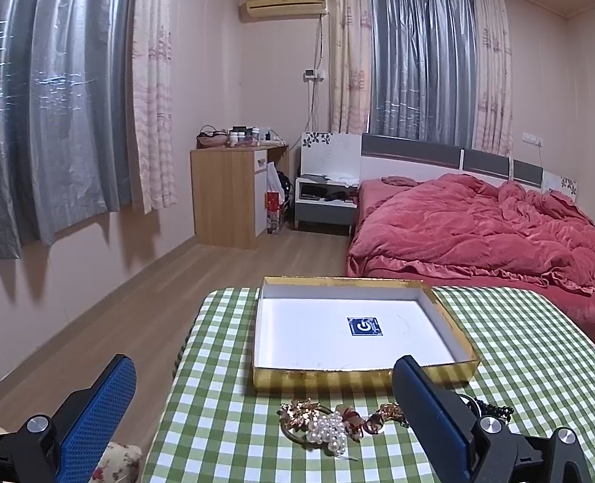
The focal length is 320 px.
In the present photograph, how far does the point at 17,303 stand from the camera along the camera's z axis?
1.21 metres

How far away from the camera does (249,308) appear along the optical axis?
27.63 inches

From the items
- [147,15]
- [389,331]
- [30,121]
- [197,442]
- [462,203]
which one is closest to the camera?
[197,442]

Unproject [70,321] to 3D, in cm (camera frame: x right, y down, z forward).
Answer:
(-148.7, 49.8, 163.2)

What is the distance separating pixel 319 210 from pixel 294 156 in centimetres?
92.1

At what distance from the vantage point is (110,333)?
1.73m

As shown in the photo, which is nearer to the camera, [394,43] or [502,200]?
[502,200]

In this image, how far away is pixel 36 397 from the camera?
1097 mm

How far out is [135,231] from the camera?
2.27 m

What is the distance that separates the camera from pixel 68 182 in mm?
1518

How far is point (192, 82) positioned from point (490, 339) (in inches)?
124.41

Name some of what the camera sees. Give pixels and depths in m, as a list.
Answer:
- shallow gold-rimmed box (362, 376): 0.465 m
- pearl cluster brooch (327, 432): 0.382 m

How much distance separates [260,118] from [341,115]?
40.78 inches

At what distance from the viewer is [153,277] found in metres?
2.52

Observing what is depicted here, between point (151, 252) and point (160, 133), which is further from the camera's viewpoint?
point (151, 252)

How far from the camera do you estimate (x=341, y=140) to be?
11.969 ft

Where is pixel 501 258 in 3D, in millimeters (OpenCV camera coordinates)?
(1008, 58, 1316)

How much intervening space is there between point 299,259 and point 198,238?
1127 millimetres
